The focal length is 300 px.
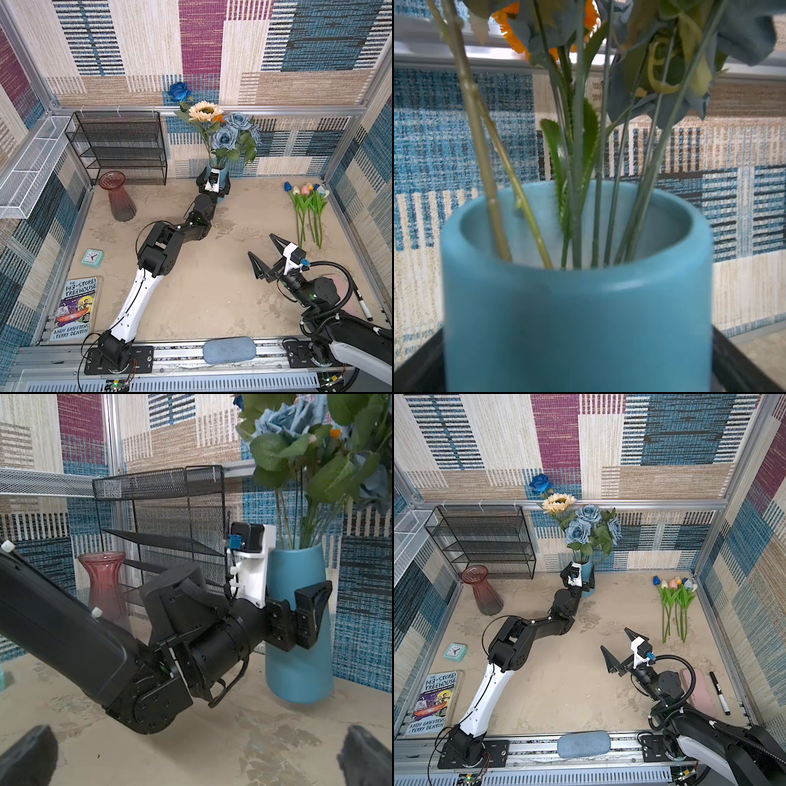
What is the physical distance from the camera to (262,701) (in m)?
0.51

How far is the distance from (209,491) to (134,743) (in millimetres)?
449

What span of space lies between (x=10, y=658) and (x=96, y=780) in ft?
1.69

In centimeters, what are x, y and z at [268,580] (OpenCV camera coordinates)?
(9.5, -1.2, 39.0)

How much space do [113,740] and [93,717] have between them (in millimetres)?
66

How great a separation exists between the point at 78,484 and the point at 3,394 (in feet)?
0.76

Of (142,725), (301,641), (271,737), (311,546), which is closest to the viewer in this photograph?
(142,725)

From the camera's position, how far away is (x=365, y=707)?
19.13 inches

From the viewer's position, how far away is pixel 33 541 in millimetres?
758

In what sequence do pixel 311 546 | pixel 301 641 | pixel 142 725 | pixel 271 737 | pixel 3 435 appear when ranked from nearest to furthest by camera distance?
1. pixel 142 725
2. pixel 301 641
3. pixel 311 546
4. pixel 271 737
5. pixel 3 435

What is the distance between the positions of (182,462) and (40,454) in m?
0.36

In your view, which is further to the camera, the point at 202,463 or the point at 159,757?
the point at 202,463

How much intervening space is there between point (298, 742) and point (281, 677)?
8.3 cm

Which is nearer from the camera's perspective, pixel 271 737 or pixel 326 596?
pixel 326 596

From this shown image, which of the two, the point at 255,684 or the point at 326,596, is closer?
the point at 326,596

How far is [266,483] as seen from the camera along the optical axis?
0.37 metres

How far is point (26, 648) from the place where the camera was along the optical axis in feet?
0.85

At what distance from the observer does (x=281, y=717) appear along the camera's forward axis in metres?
0.47

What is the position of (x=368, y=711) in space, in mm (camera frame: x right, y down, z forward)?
(274, 178, 476)

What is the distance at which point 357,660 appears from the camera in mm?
583

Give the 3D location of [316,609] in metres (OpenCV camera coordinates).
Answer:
(0.140, 0.020, 0.347)

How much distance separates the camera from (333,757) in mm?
395

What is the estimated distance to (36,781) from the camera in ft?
0.29
